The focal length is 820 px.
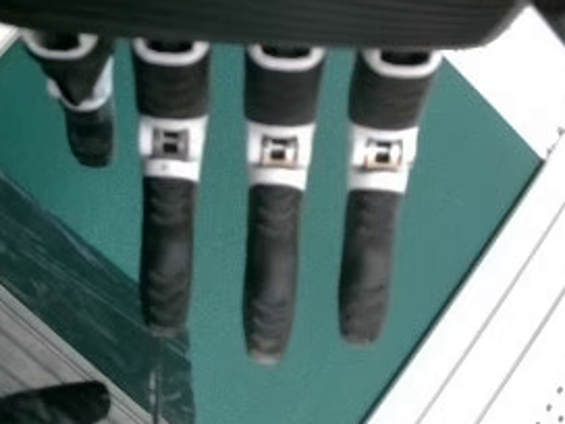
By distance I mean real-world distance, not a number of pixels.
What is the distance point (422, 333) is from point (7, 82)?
1.366ft

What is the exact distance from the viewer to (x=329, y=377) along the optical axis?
699 millimetres

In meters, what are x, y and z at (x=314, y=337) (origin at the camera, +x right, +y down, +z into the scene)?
(0.028, 0.108, 0.697)

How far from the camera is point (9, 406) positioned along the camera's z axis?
133 mm

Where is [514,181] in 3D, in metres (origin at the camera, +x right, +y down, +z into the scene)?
(0.213, -0.028, 0.737)

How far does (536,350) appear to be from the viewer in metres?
0.727

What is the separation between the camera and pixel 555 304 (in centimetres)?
73.4

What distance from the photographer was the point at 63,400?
15.1 centimetres

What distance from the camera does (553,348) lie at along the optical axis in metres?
0.730

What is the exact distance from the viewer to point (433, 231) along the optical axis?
71.9 cm

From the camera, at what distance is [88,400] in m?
0.158

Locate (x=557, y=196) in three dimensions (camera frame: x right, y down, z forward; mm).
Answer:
(256, -15, 739)

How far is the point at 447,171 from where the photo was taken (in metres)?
0.722
